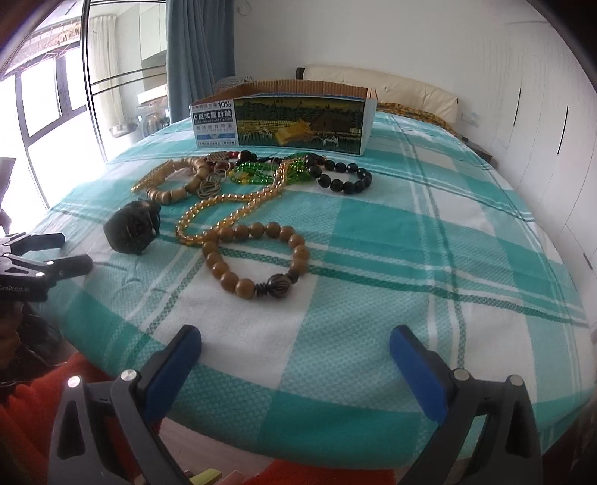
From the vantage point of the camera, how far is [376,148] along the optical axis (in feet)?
1.063

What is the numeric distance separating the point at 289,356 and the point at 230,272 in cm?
6.0

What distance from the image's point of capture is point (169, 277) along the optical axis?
14.1 centimetres

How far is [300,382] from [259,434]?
0.033m

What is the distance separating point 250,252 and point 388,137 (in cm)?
39.2

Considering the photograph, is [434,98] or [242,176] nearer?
[242,176]

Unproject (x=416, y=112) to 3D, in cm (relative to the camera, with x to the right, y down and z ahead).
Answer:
(119.4, -141.8, 166.9)

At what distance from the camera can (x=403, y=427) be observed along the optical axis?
0.252 ft

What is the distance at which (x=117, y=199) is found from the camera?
23.1cm

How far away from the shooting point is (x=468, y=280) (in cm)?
13.6

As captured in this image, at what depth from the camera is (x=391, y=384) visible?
0.093 meters

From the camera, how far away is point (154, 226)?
0.157 m

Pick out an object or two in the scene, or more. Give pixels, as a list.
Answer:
- amber necklace (231, 209)

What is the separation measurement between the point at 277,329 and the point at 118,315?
0.109 meters

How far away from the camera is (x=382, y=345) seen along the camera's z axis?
10.9 centimetres

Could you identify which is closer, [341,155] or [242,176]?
[242,176]

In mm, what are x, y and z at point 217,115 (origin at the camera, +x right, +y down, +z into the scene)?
(-119, -220, 290)

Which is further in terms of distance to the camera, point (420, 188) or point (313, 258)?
point (420, 188)
